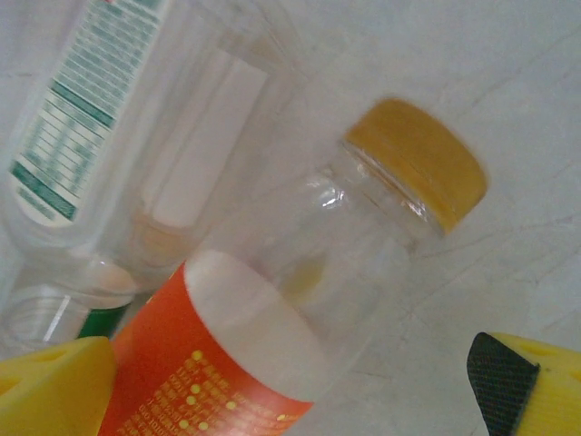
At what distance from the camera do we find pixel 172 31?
0.095m

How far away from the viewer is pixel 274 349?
0.088 meters

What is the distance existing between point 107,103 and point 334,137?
0.255ft

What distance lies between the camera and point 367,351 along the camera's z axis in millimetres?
130

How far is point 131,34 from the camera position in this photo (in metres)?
0.093

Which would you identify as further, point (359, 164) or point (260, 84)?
point (260, 84)

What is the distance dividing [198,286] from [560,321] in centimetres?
11.2

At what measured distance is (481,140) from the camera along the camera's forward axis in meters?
0.120

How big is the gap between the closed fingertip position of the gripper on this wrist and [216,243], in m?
0.037

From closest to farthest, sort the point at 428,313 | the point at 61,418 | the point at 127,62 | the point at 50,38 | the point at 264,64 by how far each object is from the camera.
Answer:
the point at 61,418, the point at 127,62, the point at 428,313, the point at 264,64, the point at 50,38

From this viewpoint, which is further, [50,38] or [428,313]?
[50,38]

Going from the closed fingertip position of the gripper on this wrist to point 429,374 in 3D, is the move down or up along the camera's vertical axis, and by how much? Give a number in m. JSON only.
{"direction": "down", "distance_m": 0.019}

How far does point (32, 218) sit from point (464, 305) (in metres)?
0.140

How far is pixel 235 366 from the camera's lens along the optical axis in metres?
0.083

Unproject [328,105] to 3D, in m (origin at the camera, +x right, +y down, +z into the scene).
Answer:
(0.016, -0.043, 0.137)

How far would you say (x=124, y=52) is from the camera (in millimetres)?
94

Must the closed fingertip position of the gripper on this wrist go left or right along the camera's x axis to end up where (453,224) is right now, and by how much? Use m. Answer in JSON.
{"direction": "right", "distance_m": 0.041}

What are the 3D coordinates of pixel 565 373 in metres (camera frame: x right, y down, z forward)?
(0.053, 0.029, 0.067)

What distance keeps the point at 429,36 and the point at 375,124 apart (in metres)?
0.058

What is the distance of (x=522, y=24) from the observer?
0.117m

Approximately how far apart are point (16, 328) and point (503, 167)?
176 millimetres

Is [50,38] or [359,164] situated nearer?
[359,164]

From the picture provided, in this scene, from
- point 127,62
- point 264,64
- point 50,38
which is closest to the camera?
point 127,62

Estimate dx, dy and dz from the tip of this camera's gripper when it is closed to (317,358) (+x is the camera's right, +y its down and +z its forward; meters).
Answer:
(0.007, 0.002, 0.003)

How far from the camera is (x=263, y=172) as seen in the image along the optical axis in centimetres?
14.4

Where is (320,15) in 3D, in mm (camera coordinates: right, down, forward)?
(13, -79, 138)

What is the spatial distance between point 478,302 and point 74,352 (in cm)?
11.9
